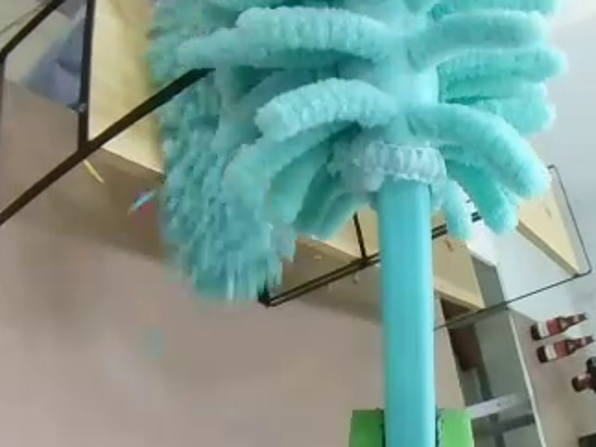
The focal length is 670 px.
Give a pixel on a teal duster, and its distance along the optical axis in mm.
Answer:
(347, 30), 108 mm

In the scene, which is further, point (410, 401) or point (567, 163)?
point (567, 163)

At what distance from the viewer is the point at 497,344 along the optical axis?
3.713 metres

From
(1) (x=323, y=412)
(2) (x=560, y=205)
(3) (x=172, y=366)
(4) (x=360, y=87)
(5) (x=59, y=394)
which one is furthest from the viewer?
(2) (x=560, y=205)

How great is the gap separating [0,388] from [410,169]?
1.674 feet

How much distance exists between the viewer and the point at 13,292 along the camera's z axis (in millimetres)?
568

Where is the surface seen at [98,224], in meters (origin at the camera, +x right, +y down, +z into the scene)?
(-0.210, -0.001, 0.686)

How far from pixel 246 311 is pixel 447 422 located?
2.359ft

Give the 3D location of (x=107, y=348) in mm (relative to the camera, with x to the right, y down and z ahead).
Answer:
(-189, 118, 635)

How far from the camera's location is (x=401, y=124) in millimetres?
113

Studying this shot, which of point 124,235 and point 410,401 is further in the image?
point 124,235

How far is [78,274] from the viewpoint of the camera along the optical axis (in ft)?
2.104

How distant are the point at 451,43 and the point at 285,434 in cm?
75.5

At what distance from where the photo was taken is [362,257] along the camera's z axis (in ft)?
2.619

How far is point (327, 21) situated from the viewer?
0.109m

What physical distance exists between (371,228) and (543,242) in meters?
0.234

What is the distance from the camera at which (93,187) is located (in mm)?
699

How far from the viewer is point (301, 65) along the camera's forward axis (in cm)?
11.7
